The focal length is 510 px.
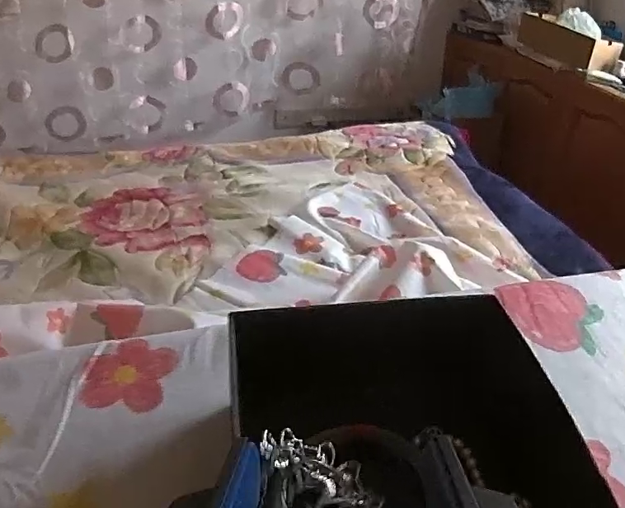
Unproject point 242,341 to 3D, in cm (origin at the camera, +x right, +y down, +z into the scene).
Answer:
(-3.1, 3.7, 21.5)

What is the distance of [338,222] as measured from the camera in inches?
37.24

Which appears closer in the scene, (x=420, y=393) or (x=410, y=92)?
(x=420, y=393)

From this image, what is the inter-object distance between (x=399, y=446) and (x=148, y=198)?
3.051ft

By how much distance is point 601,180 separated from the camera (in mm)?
1402

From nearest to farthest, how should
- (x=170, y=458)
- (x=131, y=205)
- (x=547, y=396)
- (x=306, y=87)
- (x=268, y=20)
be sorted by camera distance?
(x=547, y=396), (x=170, y=458), (x=131, y=205), (x=268, y=20), (x=306, y=87)

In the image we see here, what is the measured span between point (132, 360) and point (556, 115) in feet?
5.475

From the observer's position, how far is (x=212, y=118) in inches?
76.94

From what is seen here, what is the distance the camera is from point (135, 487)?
0.201m

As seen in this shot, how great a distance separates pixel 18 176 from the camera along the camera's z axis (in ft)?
3.436

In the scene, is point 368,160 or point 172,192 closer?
point 172,192

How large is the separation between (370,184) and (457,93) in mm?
825

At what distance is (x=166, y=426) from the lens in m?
0.231

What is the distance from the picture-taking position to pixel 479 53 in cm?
187.2

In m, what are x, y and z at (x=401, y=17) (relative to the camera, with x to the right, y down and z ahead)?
(0.350, -0.988, 1.920)

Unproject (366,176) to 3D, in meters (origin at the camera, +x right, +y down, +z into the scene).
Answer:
(0.122, -0.180, 1.153)

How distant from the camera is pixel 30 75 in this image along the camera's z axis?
160.3cm

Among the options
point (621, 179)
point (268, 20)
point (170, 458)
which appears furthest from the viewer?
point (268, 20)

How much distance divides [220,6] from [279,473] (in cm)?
187.1

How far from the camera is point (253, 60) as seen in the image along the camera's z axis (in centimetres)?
187.9

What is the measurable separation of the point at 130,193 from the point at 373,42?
4.314ft

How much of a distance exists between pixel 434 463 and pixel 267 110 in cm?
202.2

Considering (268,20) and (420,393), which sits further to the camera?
(268,20)
